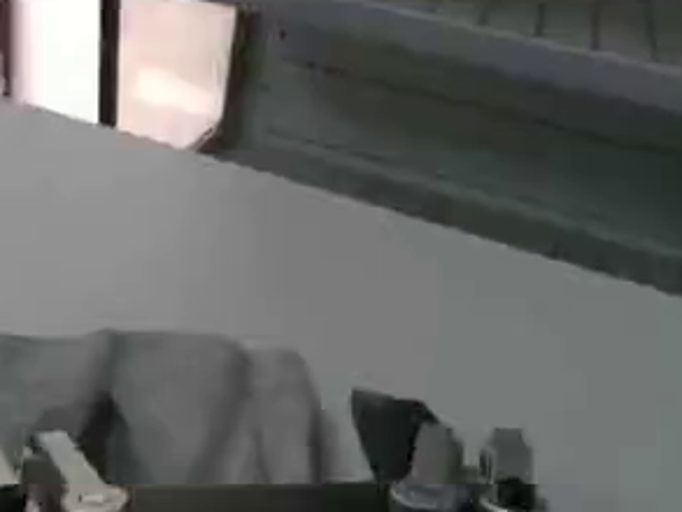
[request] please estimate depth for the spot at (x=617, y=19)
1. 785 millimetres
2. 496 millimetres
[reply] 1
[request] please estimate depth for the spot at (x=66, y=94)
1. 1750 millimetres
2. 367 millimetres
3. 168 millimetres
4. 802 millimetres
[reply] 1
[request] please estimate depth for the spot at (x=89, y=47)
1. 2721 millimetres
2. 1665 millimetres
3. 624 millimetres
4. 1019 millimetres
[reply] 2
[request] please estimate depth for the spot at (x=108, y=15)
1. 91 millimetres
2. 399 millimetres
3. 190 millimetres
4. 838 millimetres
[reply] 4
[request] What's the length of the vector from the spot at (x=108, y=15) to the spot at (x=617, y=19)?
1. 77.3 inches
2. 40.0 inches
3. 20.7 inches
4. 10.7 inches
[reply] 3
